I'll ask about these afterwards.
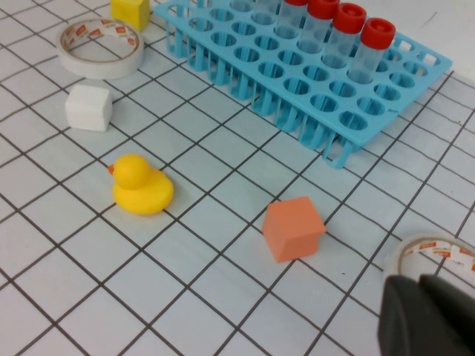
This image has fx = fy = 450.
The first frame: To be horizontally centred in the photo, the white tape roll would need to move left.
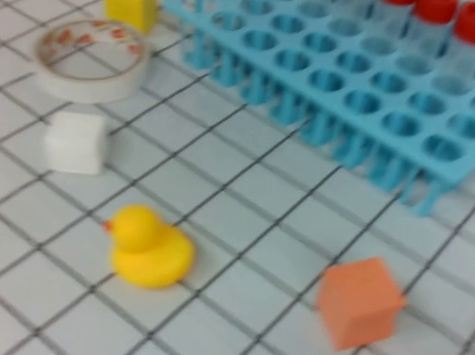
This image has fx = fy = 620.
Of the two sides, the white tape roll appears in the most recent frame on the left.
